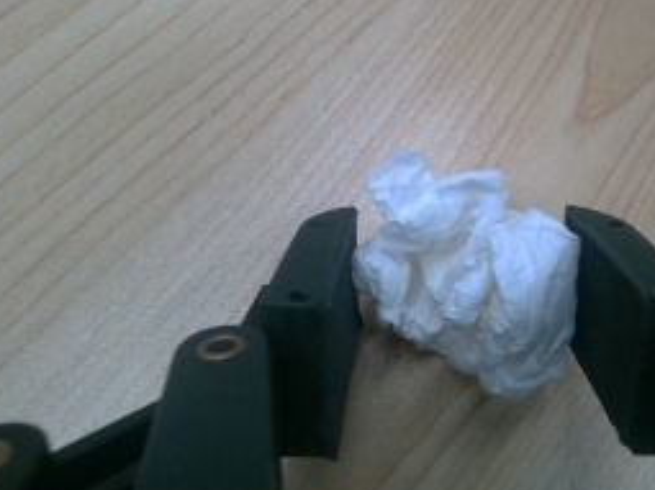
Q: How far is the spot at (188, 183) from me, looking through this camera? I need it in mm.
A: 125 mm
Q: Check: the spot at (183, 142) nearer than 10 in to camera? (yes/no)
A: yes
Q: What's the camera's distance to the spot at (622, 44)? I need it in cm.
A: 13.1 cm
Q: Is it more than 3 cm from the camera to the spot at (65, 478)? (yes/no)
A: yes
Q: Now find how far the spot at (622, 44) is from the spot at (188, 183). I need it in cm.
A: 11.1 cm
